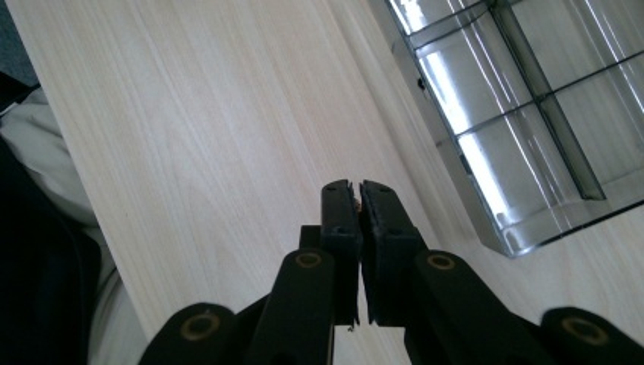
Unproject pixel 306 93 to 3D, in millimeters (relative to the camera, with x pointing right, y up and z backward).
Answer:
(-10, 55, -206)

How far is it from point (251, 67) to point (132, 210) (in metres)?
0.121

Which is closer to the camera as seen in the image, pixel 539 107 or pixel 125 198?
pixel 539 107

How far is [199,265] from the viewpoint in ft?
0.692

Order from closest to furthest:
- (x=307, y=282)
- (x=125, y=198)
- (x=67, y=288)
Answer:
(x=307, y=282), (x=125, y=198), (x=67, y=288)

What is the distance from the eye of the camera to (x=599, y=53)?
0.615ft

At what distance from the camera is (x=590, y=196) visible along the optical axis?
0.175m

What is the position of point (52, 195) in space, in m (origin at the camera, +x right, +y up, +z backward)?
(-0.250, -0.012, -0.305)

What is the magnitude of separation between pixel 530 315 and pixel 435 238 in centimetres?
7.0

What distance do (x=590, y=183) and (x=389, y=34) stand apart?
0.450 feet

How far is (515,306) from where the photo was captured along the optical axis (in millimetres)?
191

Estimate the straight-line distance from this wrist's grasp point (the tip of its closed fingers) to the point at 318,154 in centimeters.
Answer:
9.6

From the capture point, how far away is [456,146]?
160mm

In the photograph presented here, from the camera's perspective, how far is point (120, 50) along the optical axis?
0.218m

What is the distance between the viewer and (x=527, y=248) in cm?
14.8

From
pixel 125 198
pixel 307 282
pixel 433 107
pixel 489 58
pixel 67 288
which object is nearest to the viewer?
pixel 307 282

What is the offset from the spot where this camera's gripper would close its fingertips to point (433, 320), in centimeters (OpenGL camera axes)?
(1.1, -1.8, 5.4)

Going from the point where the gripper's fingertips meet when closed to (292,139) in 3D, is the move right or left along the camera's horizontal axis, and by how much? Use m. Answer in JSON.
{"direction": "left", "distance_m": 0.027}

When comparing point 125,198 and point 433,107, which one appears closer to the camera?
point 433,107

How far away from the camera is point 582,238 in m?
0.188

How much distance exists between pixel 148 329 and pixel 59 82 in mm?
175

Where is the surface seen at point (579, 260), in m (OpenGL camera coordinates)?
(0.148, -0.045, -0.187)

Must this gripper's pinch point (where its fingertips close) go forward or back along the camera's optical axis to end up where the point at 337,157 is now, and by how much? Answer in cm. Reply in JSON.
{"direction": "forward", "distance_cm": 9.1}

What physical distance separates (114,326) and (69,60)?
0.768ft

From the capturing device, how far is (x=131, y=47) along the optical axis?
218 millimetres

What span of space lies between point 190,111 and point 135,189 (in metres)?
0.062

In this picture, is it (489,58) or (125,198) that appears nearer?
(489,58)
